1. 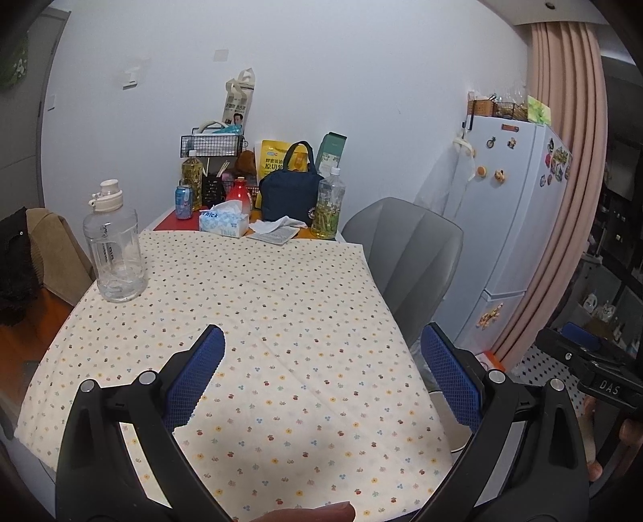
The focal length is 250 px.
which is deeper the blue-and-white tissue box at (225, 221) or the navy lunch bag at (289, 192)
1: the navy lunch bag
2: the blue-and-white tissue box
1: the navy lunch bag
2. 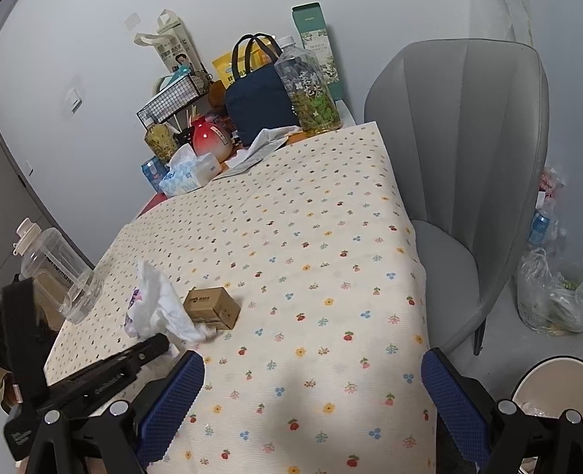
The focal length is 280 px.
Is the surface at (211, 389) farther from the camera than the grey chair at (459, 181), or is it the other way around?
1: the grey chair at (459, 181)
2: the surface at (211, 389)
1: the grey chair at (459, 181)
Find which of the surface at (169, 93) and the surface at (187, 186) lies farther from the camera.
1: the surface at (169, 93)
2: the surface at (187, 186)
1: the surface at (169, 93)
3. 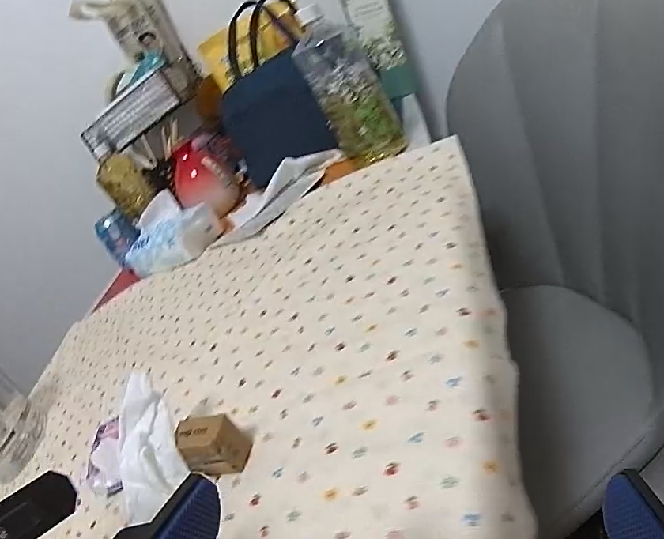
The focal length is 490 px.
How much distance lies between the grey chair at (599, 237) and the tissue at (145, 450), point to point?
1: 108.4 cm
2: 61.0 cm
2: 61.0 cm
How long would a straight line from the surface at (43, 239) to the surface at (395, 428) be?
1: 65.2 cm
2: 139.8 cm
2: 139.8 cm
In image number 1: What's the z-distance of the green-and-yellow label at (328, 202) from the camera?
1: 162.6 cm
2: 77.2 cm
2: 77.2 cm
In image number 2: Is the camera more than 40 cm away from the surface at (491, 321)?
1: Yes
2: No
1: Yes
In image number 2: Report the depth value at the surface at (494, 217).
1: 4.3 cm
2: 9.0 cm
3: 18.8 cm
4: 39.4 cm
4: 39.4 cm
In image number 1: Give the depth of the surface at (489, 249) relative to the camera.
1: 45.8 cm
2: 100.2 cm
2: 100.2 cm
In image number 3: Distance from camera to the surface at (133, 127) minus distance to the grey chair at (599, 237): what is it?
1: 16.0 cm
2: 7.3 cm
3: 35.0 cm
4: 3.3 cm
3: 35.0 cm
